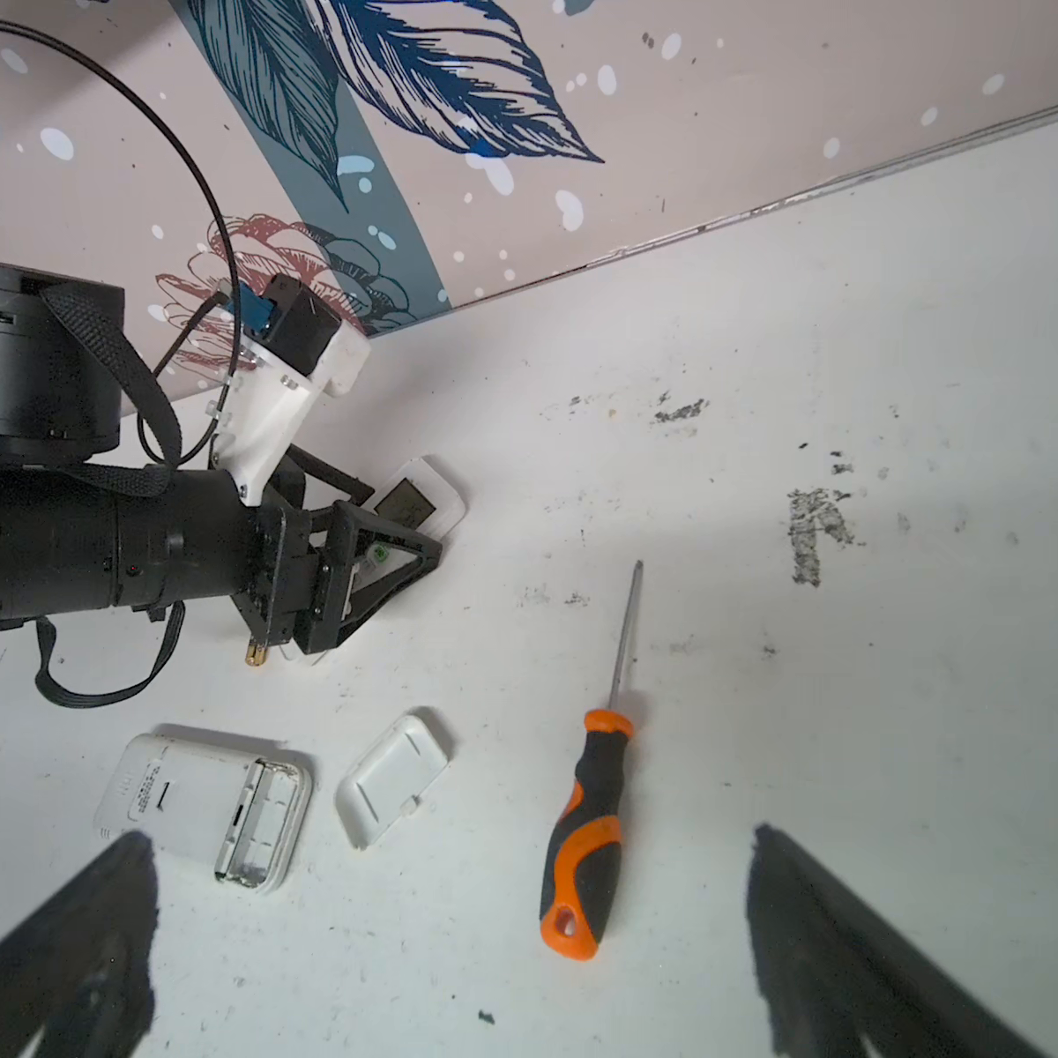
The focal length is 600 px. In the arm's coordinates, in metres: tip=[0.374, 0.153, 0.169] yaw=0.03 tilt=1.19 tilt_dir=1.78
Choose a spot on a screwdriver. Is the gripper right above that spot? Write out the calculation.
Screwdriver: at (583, 857)
Spot straight below the gripper: (632, 954)
Gap right in the picture ≈ -0.008 m
Gap up in the picture ≈ 0.024 m
Picture right, in the arm's axes = (cos(yaw), sin(yaw)) = (cos(0.03), sin(0.03)) = (1.000, 0.030)
Picture up, in the arm's axes = (-sin(yaw), cos(yaw)) = (-0.030, 1.000)
Move = gap right × picture right + gap up × picture up = -0.008 × (1.000, 0.030) + 0.024 × (-0.030, 1.000) = (-0.009, 0.024) m
Goal = tip + move = (0.374, 0.153) + (-0.009, 0.024) = (0.365, 0.177) m
Length of the move = √((-0.009)² + 0.024²) = 0.026 m
Lined up (within 0.02 m)? 0.026 ≥ 0.02, so no
